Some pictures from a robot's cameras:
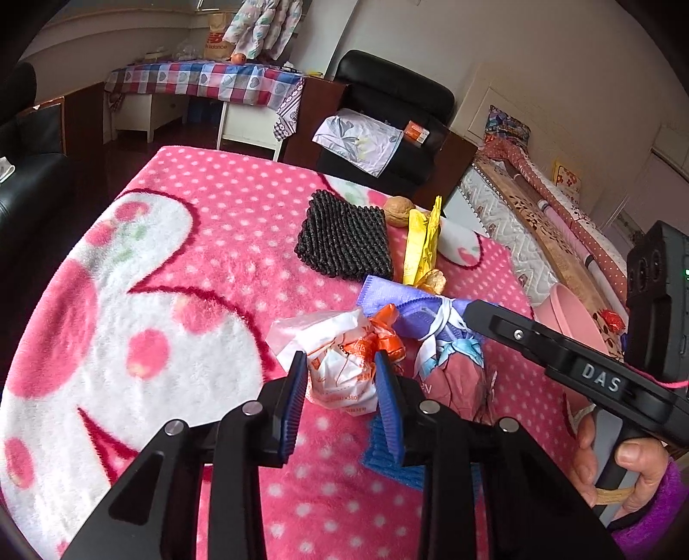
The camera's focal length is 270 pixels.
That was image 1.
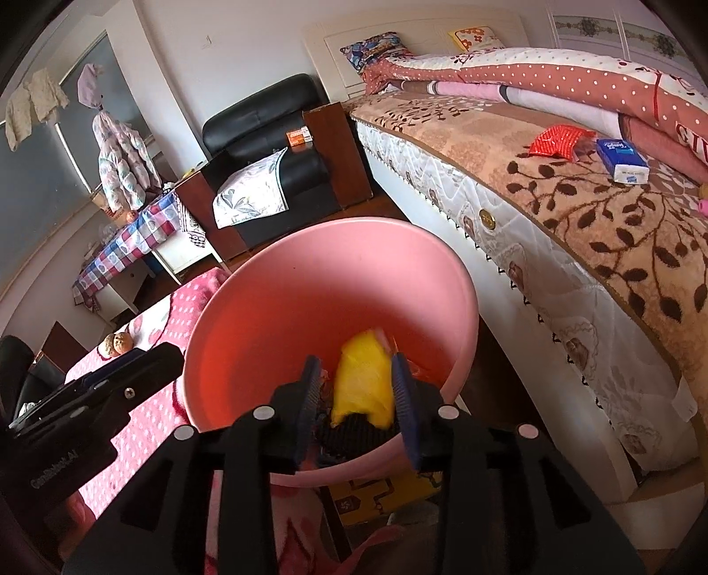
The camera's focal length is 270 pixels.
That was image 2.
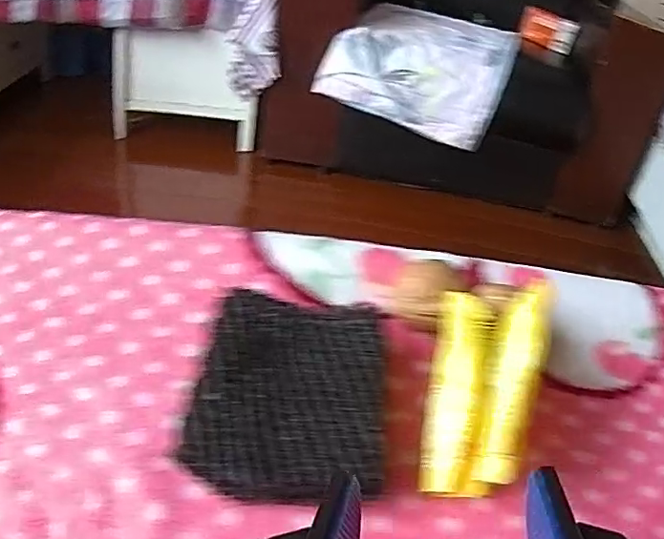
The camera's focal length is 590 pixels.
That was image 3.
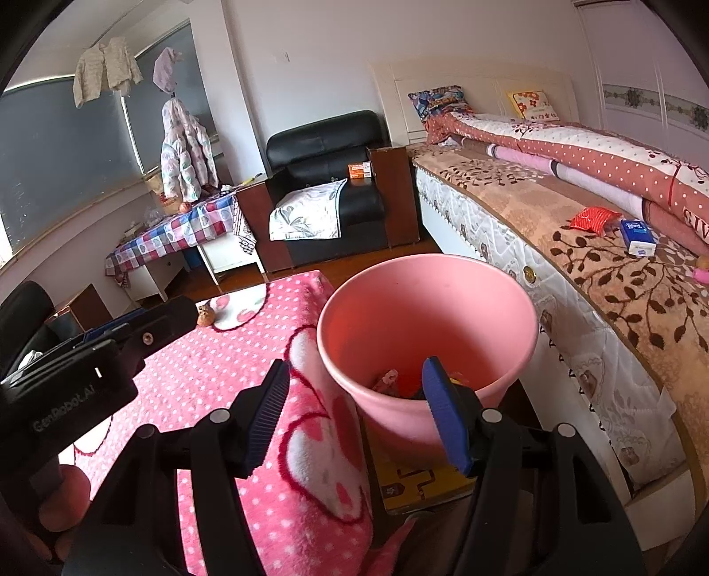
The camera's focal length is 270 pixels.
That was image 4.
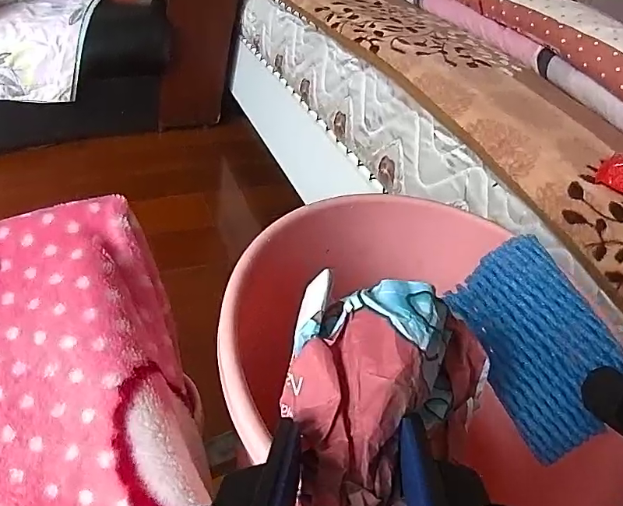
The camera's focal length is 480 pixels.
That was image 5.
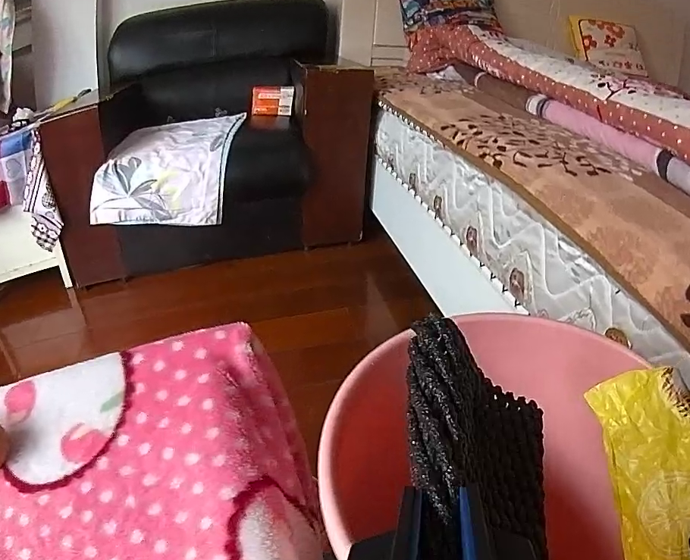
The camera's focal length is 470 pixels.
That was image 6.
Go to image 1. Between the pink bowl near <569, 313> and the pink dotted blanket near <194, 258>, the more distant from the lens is the pink bowl.
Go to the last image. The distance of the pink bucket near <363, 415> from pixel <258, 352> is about 10cm.
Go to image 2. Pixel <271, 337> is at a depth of 27cm.
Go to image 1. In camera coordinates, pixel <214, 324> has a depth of 15cm.
